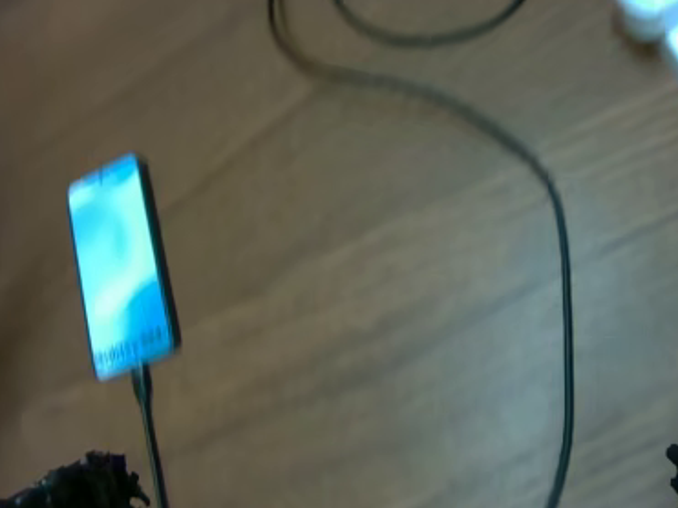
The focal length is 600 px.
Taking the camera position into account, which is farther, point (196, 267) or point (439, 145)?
point (196, 267)

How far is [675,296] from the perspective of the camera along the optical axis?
0.986 feet

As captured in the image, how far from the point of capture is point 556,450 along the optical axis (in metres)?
0.31

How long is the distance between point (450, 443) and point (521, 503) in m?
0.05

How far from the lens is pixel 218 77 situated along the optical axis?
0.47m

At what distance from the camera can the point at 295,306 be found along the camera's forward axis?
0.41 meters

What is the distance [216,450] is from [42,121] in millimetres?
326

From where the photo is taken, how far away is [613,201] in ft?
1.06

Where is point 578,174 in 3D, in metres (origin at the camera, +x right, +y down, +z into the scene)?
(0.142, -0.047, 0.336)

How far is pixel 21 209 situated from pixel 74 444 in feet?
0.67

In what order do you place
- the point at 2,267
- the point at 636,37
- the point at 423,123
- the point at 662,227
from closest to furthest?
the point at 662,227, the point at 636,37, the point at 423,123, the point at 2,267

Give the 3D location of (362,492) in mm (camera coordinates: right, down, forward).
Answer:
(15, 146, 361)

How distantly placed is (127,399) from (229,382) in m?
0.09

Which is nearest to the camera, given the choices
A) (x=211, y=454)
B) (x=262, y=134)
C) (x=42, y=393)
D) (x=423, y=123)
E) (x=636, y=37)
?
(x=636, y=37)

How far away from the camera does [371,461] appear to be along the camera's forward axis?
362 millimetres

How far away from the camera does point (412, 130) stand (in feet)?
1.28

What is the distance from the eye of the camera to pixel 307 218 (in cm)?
41.3

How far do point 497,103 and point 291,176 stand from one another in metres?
0.15

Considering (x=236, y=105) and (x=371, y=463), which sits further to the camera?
(x=236, y=105)

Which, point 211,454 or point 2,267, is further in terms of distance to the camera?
point 2,267

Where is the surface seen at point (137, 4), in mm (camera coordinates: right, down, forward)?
(-163, -206, 523)

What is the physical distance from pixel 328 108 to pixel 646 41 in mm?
209

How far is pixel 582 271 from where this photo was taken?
325mm
